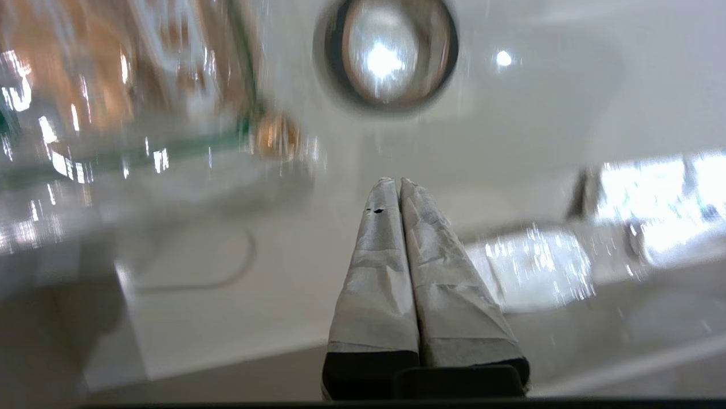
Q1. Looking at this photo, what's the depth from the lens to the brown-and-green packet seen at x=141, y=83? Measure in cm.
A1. 15.9 cm

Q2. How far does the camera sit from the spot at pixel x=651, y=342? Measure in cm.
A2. 45.1 cm

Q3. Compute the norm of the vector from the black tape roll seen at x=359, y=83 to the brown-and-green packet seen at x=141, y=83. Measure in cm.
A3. 9.9 cm

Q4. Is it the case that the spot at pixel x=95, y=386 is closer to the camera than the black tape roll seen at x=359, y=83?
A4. no

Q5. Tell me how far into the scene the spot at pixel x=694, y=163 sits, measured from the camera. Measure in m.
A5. 0.506 m

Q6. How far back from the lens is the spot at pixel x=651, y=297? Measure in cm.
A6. 55.5 cm

